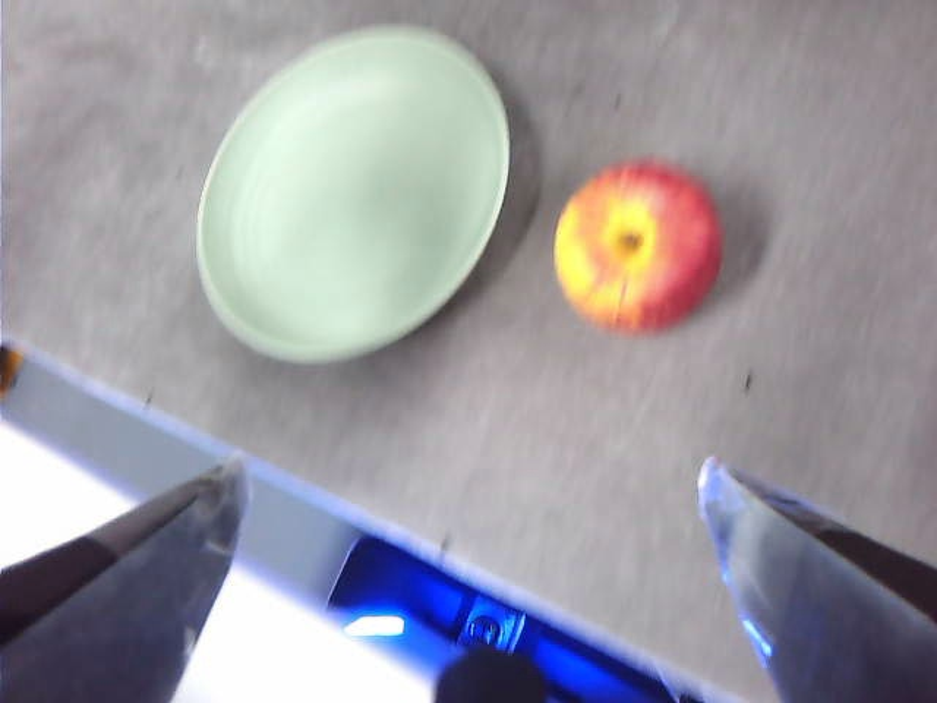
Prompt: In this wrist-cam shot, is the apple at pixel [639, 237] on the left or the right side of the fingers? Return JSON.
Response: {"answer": "right"}

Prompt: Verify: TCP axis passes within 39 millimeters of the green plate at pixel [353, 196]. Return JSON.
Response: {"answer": false}

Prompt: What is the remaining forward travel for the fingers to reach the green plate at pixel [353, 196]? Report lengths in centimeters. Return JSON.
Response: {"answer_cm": 29.7}

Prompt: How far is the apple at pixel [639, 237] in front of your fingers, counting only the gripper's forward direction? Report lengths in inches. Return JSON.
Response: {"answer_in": 6.1}

